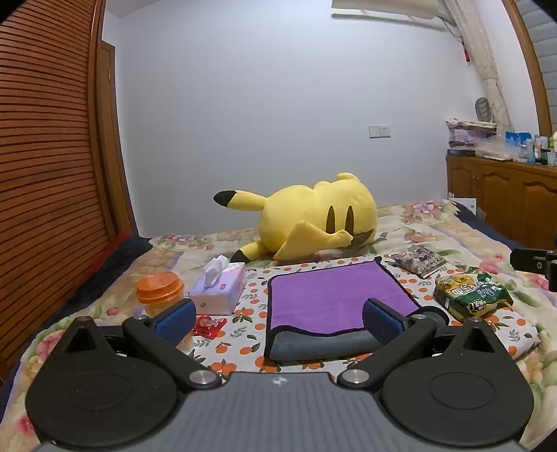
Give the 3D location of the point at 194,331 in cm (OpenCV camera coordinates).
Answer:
(-16.4, 17.2, 45.1)

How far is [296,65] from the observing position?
154.4 centimetres

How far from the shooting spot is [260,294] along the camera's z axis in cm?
58.4

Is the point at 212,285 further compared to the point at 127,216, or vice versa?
the point at 127,216

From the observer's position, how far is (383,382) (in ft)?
0.202

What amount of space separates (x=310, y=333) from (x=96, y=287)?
0.628 m

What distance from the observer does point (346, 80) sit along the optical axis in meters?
1.572

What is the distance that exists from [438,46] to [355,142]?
4.185ft

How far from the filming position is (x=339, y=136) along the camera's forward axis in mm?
1706

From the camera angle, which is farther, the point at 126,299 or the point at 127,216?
the point at 127,216

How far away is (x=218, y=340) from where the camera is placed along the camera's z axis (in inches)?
17.03

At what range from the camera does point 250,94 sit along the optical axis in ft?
5.292

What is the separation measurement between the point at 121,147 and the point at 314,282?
194.2 cm

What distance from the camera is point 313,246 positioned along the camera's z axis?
731 millimetres

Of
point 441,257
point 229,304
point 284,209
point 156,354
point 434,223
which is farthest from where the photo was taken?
point 434,223

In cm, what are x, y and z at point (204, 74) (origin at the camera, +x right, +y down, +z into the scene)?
(-56.2, -122.1, 155.4)

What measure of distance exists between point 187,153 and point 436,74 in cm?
209.0

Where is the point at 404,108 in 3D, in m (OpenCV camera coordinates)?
(0.936, -1.009, 1.615)

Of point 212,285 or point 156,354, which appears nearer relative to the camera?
point 156,354

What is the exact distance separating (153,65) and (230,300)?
2.015 m

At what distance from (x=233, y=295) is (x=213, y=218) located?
1455mm

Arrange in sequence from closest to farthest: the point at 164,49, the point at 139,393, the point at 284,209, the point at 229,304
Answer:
the point at 139,393 < the point at 229,304 < the point at 284,209 < the point at 164,49

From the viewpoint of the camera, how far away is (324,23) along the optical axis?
1419 mm
